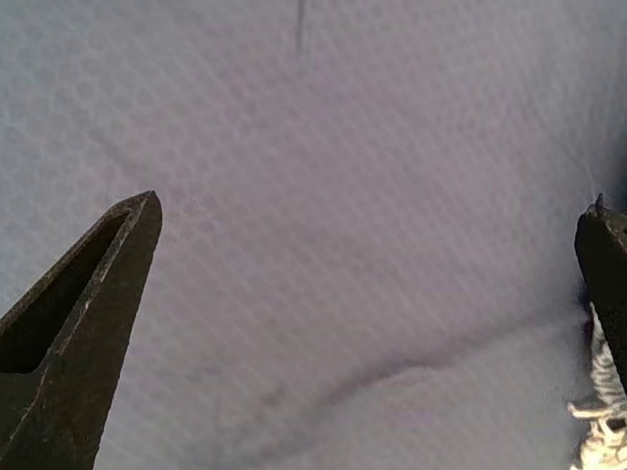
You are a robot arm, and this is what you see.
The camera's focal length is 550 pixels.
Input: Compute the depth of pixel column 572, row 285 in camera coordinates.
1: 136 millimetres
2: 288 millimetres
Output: 2: 288 millimetres
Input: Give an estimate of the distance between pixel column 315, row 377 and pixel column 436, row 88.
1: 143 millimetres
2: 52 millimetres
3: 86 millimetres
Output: 1: 143 millimetres
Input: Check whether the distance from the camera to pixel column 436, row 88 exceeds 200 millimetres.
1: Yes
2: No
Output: 1: Yes
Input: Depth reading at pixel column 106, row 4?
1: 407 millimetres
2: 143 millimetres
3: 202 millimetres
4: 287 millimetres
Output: 3: 202 millimetres
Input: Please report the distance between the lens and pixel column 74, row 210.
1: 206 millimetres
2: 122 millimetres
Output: 1: 206 millimetres
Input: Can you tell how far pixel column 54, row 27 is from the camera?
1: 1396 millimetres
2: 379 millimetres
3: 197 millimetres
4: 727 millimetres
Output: 3: 197 millimetres
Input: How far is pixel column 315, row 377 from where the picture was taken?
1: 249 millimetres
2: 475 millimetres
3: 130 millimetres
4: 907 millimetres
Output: 1: 249 millimetres
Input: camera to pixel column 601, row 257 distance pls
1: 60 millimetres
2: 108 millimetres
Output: 2: 108 millimetres
